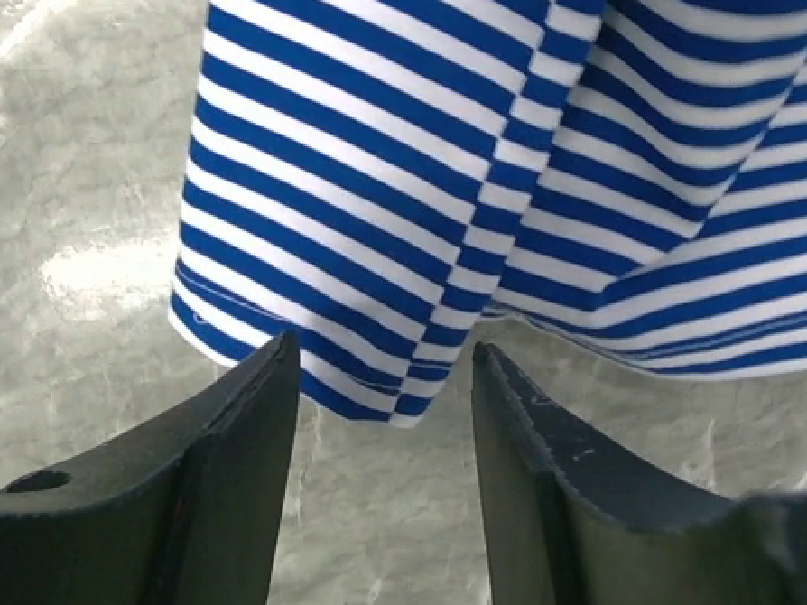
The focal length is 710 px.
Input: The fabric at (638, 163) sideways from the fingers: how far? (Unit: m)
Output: Roughly 0.055 m to the right.
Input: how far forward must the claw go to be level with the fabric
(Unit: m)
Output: Still 0.038 m.
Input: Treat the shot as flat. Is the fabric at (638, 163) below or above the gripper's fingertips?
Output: The fabric at (638, 163) appears above the gripper's fingertips in the shot.
